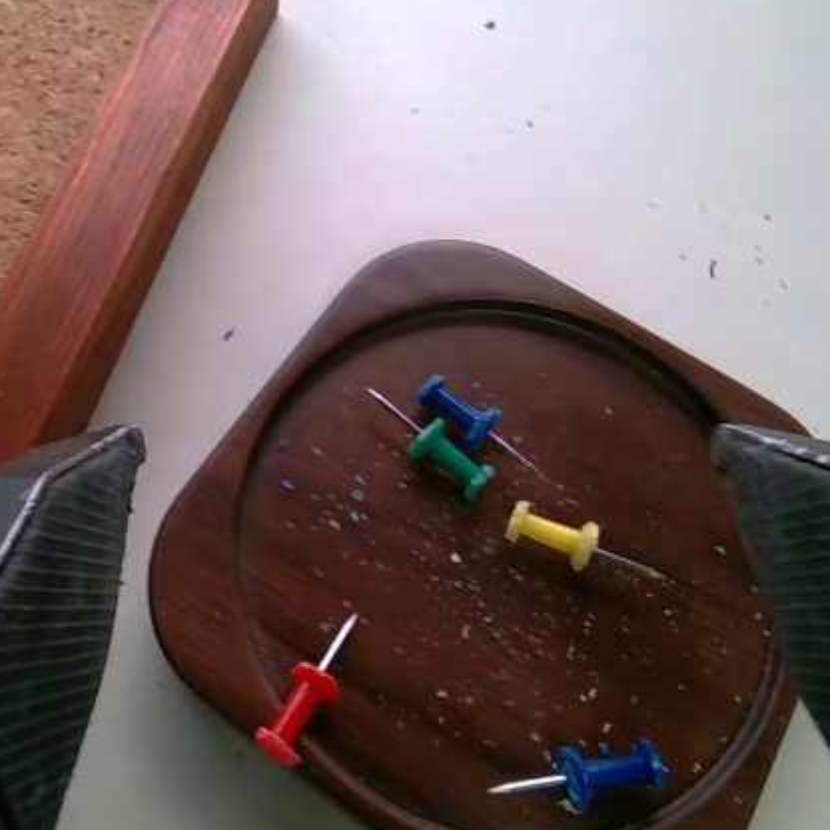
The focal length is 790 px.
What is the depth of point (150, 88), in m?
0.15
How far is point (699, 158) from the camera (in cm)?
16.8
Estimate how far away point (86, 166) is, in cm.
14.5
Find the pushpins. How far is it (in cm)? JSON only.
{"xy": [551, 531], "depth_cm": 12.6}
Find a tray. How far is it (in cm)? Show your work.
Position in the image: (194, 565)
Edge pixels: (371, 825), (651, 335)
Apparent size = √((651 - 371)² + (825 - 335)²) = 564 px
Real size ≈ 9.5 cm
Depth = focal length × real size / apparent size = 790 × 9.5 / 564 = 13.3 cm
